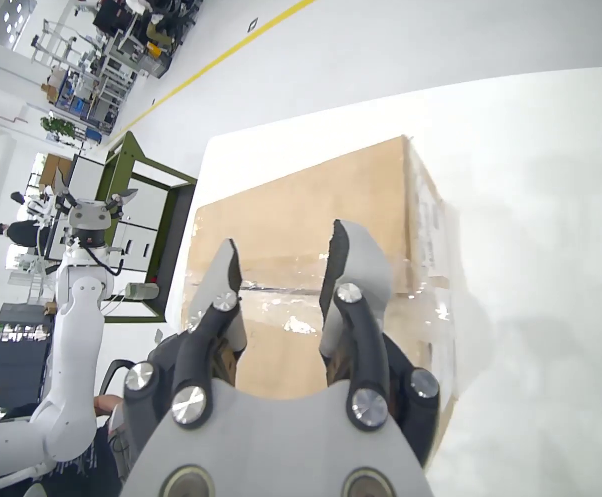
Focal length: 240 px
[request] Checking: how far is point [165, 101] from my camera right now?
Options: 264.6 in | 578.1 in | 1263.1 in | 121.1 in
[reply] 121.1 in
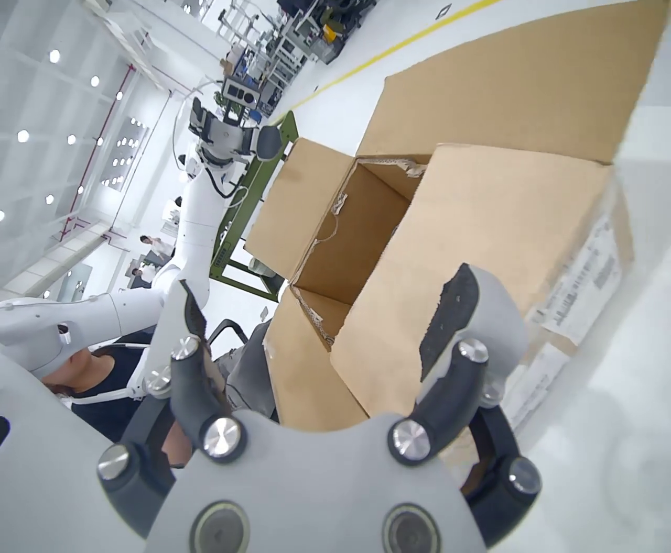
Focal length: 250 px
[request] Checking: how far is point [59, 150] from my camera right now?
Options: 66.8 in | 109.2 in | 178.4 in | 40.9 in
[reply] 178.4 in
